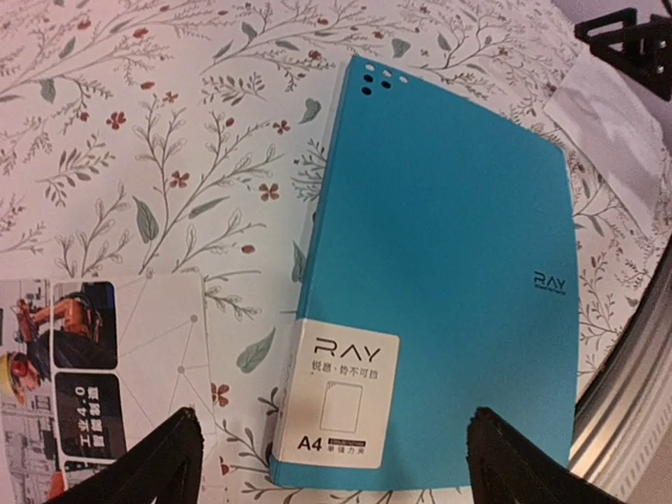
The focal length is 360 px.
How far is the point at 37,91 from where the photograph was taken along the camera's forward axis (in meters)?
0.218

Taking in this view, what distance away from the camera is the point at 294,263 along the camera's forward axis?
0.728 ft

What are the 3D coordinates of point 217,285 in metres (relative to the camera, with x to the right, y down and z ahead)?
(-0.070, 0.023, 0.208)

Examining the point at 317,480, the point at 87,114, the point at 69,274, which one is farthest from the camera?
the point at 87,114

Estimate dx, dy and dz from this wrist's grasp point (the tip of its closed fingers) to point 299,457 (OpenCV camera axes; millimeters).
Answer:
(-18, 59, 75)

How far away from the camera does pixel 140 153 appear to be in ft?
0.728

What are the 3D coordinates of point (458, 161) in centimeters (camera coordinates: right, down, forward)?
(9.5, -6.5, 25.6)

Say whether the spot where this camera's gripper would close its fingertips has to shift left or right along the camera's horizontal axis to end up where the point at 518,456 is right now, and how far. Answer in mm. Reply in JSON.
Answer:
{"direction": "right", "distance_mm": 42}

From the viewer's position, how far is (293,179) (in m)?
0.240

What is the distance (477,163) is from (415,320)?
0.138 meters

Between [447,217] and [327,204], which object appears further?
[447,217]

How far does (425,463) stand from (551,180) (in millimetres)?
264

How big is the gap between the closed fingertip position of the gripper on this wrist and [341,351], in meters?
0.099

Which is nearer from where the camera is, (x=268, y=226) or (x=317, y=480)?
(x=317, y=480)

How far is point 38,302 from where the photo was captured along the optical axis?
0.176 metres

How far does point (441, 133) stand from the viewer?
0.853 feet

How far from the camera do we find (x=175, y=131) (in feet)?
0.762

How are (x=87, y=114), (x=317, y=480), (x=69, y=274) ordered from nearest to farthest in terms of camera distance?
(x=317, y=480)
(x=69, y=274)
(x=87, y=114)

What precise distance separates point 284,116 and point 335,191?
0.082m

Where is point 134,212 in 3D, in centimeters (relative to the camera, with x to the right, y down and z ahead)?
(-13.0, -2.2, 21.0)

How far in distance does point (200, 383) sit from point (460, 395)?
15.8 centimetres

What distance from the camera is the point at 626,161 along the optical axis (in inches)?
13.83

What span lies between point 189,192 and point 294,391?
0.141 metres

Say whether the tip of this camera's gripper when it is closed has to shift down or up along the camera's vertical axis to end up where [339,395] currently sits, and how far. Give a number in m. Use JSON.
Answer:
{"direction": "down", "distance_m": 0.028}

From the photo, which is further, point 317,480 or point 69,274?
point 69,274

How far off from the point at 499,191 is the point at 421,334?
0.134 m

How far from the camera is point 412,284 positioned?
215 millimetres
